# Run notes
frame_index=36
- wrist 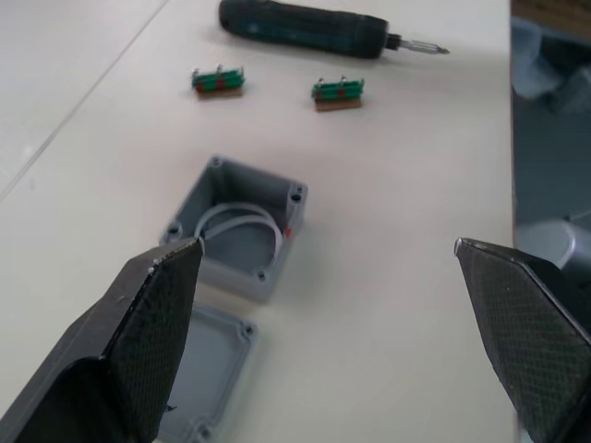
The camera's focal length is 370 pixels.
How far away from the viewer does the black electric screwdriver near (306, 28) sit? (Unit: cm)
35.6 centimetres.
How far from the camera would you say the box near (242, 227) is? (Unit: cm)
26.4 centimetres.
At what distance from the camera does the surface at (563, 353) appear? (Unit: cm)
6.1 centimetres.
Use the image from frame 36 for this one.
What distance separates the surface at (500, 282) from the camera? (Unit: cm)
8.0 centimetres.
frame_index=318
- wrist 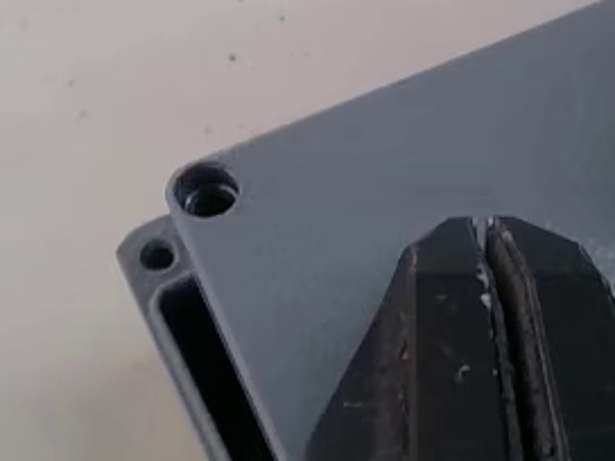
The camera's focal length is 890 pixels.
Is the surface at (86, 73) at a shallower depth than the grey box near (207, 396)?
No.
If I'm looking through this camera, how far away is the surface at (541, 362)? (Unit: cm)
6.9 centimetres.
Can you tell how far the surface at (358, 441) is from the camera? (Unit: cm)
6.7 centimetres.
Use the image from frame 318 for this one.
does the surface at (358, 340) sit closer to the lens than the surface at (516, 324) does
No.
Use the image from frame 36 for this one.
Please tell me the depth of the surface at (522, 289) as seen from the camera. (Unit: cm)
7.2 centimetres.
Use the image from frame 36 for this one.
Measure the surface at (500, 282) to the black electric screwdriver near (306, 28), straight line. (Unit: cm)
34.6 centimetres.
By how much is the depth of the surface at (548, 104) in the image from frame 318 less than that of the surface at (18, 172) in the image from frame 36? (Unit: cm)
16.9 centimetres.
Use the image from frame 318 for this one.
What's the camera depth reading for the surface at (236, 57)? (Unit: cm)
18.9 centimetres.
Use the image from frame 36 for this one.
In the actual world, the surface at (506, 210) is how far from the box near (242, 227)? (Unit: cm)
21.7 centimetres.
